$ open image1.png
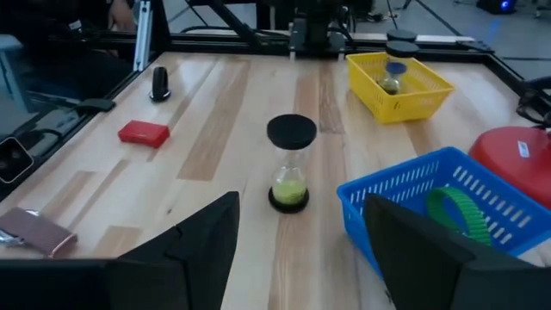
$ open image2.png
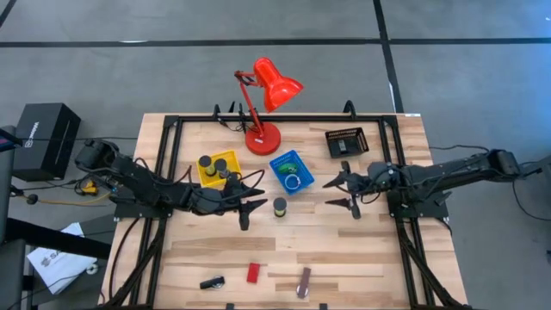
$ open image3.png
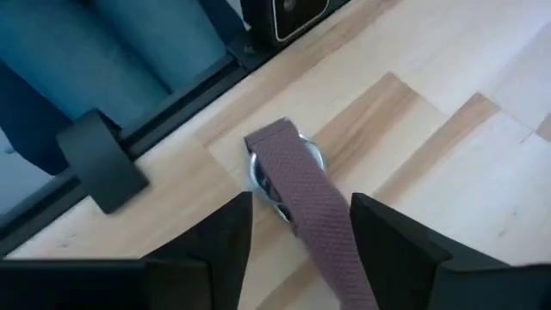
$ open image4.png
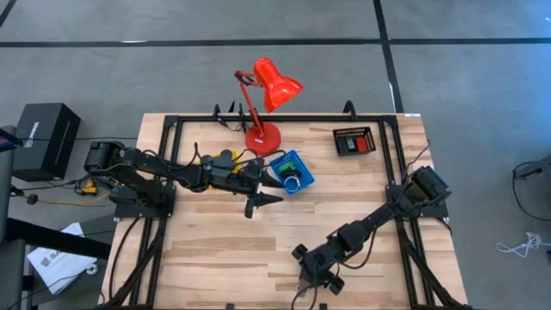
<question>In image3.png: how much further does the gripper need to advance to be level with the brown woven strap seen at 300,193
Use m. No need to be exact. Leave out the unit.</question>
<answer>0.01</answer>
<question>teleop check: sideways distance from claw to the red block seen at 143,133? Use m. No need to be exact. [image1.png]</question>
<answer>left 0.20</answer>
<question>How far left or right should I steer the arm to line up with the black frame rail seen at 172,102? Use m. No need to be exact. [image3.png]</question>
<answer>left 0.07</answer>
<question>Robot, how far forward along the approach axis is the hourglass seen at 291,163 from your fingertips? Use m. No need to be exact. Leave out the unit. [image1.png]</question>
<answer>0.16</answer>
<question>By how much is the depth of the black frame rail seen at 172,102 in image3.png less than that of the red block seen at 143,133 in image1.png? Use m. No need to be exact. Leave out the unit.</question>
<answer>0.23</answer>
